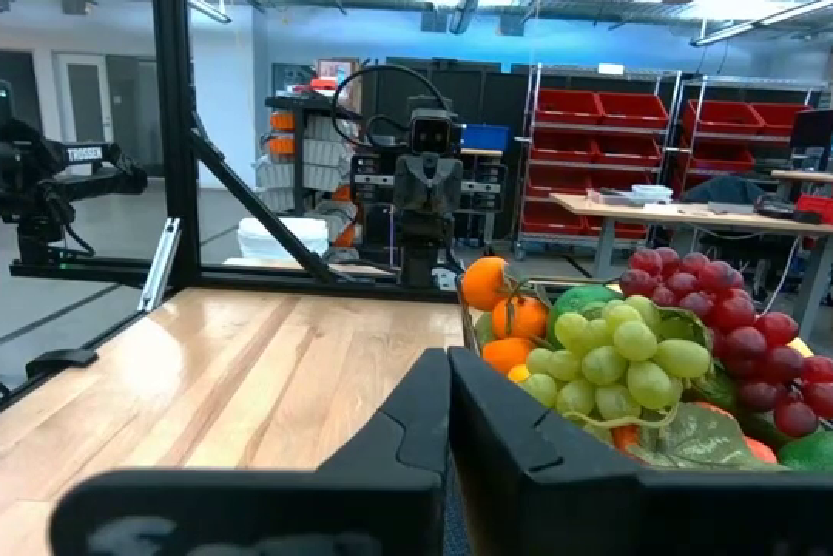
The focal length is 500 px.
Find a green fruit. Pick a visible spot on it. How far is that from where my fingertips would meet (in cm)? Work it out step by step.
Where the fingertips would meet: pixel (443, 366), depth ≈ 10.9 cm
Green fruit: pixel (682, 357), depth ≈ 22.3 cm
Ahead = object depth - fingertip depth = 22.3 - 10.9 = 11.4 cm
Right of the fingertips ≈ 11.9 cm
Down from the fingertips ≈ 1.6 cm
Straight-line distance = √(ahead² + right² + down²) = √(11.4² + 11.9² + 1.6²) = 16.6 cm
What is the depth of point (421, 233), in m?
0.737
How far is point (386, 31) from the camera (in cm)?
537.6
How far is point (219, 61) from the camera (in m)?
5.514
